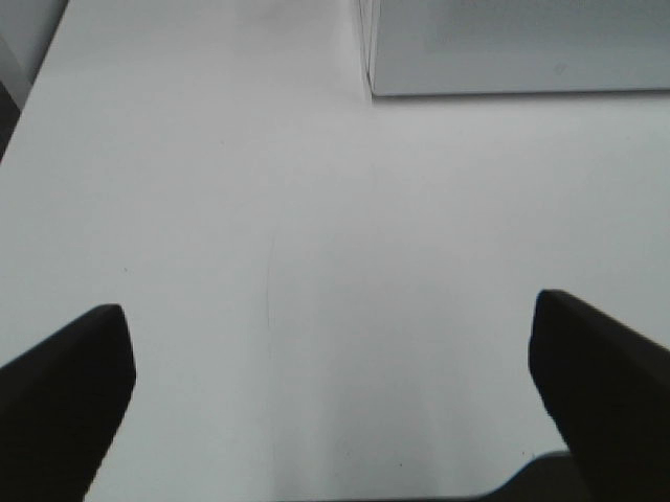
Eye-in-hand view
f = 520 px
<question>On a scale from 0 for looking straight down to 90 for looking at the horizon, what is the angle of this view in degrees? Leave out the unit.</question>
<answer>32</answer>
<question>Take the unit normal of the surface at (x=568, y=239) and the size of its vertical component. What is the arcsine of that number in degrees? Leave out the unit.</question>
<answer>90</answer>
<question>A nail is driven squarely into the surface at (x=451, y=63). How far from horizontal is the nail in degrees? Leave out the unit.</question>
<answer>1</answer>
